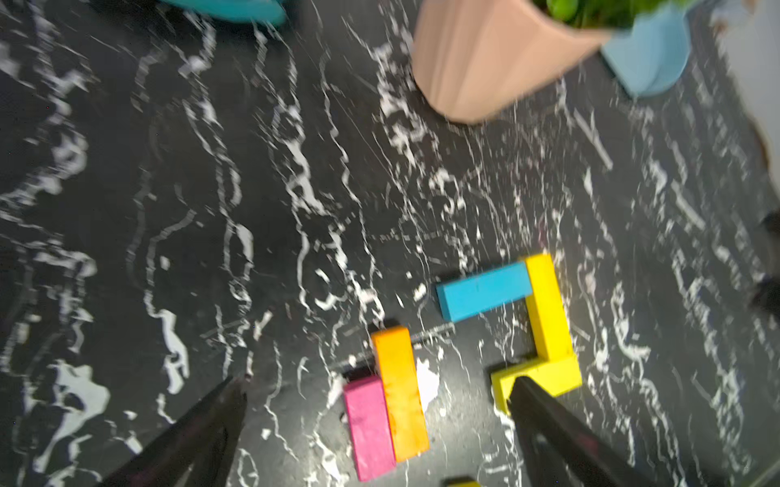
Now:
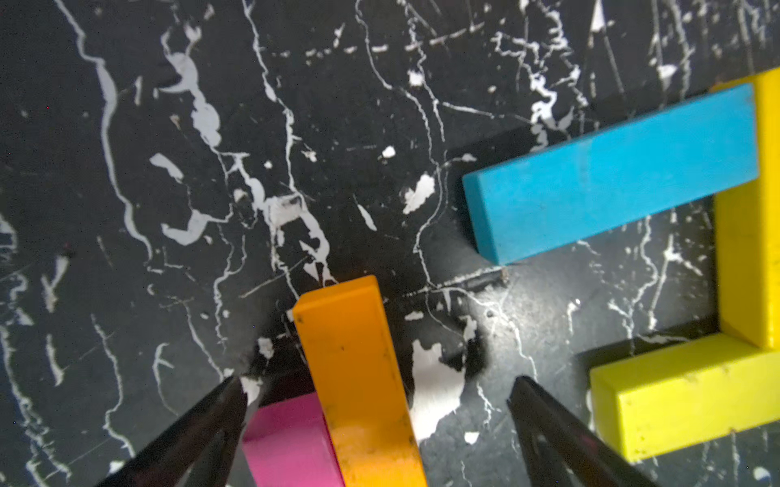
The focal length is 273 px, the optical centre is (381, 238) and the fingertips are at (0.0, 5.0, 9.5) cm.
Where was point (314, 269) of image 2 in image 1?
[377, 322]
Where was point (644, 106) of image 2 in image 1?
[496, 264]
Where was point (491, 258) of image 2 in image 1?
[448, 319]
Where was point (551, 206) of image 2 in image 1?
[469, 299]
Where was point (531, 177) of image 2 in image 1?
[461, 288]
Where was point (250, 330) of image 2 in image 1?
[346, 352]
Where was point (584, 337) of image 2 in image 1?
[486, 359]
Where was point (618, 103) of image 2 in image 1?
[488, 263]
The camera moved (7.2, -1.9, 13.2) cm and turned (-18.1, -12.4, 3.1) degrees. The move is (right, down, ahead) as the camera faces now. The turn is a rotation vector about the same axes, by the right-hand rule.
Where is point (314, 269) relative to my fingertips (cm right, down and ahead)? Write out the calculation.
Same point in image 1: (377, 322)
Lens distortion: small
With the camera's turn undone = (377, 322) rotated by (18.1, 12.4, -3.1) degrees = (438, 232)
Shift in x = 438 - 314 = 124 px
Pixels from centre = 438 - 381 = 57 px
Depth = (focal length × move right - pixels from centre × move ahead) / shift = (273 × 7.2 - 57 × 13.2) / 124 = (1965.6 - 752.4) / 124 = 1213.2 / 124 = 9.8 cm
Right of the camera = (x - centre x) × depth / focal length = (314 - 381) × 9.8 / 273 = -2.4 cm
Down from the camera = (y - centre y) × depth / focal length = (269 - 238) × 9.8 / 273 = 1.1 cm
Offset = (right, down, depth) - fingertips = (-2.4, 1.1, 9.8) - (0.0, 5.0, 9.5) = (-2.4, -3.9, 0.3) cm
Would the fingertips close on that exact spot? no
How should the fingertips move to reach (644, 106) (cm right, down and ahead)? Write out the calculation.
Same point in image 1: (496, 264)
Lens distortion: small
With the camera's turn undone = (496, 264) rotated by (18.1, 12.4, -3.1) degrees = (577, 165)
Shift in x = 577 - 644 = -67 px
Pixels from centre = 577 - 381 = 196 px
Depth = (focal length × move right - pixels from centre × move ahead) / shift = (273 × 7.2 - 196 × 13.2) / (-67) = (1965.6 - 2587.2) / (-67) = -621.6 / (-67) = 9.3 cm
Right of the camera ≈ 9.0 cm
Down from the camera ≈ -4.2 cm
Offset = (right, down, depth) - fingertips = (9.0, -4.2, 9.3) - (0.0, 5.0, 9.5) = (9.0, -9.2, -0.2) cm
Would the fingertips close on that exact spot? no
